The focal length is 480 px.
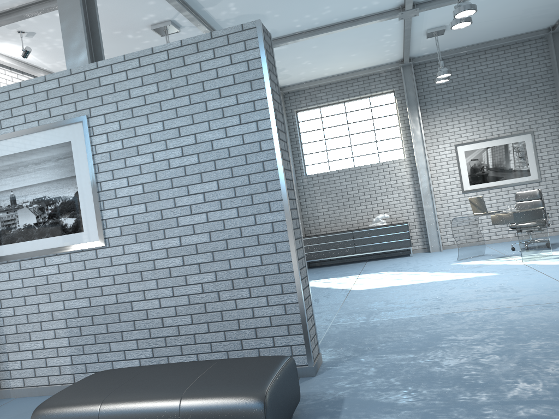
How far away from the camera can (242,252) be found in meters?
3.43

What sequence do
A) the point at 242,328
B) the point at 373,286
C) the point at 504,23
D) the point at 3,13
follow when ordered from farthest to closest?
the point at 504,23, the point at 373,286, the point at 3,13, the point at 242,328

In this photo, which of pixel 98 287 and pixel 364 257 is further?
pixel 364 257

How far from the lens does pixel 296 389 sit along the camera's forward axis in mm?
2669

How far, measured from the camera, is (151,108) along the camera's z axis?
11.8 ft

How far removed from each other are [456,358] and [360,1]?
536 centimetres

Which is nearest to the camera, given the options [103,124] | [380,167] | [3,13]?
[103,124]

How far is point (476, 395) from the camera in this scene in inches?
102

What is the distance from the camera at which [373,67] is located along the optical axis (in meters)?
10.1

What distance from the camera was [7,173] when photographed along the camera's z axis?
3.89 m

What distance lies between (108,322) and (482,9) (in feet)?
24.4

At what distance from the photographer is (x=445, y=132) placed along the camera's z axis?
32.8 ft

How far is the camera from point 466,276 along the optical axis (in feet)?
20.8

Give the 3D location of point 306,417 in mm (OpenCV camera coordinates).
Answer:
(148, 1139, 2647)

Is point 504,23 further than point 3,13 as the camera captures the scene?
Yes

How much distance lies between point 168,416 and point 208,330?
1235 millimetres

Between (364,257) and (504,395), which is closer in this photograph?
(504,395)

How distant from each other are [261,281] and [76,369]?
5.49 ft

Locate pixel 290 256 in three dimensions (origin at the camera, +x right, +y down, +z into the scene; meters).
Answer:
(0.07, 0.33, 3.34)

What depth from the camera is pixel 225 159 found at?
3452mm

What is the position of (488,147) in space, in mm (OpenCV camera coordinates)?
(4225, -1265, 9795)

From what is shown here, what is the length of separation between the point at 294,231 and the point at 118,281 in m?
1.41

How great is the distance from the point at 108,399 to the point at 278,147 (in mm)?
1871
